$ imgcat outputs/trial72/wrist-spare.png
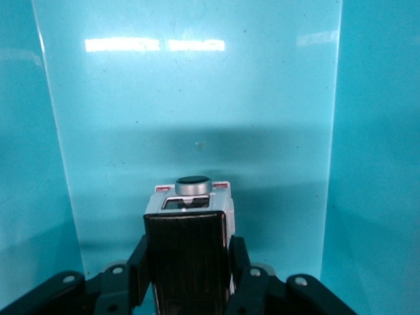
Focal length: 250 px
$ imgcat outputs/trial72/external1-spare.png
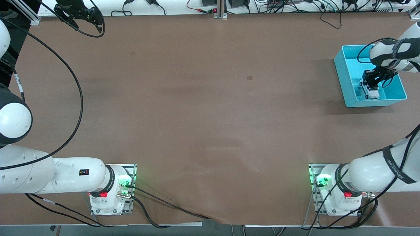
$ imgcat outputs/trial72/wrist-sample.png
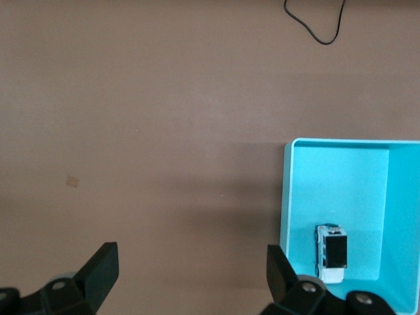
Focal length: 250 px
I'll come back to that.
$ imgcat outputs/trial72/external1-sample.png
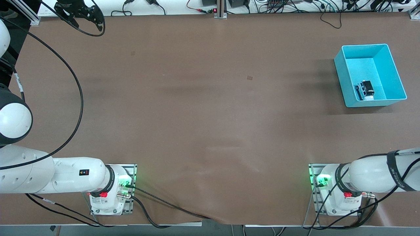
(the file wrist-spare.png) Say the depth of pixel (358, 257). Somewhere near 0.186 m.
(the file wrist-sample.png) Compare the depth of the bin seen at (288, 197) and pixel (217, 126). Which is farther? Pixel (217, 126) is farther.
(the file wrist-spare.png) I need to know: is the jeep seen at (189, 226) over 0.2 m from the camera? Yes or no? no
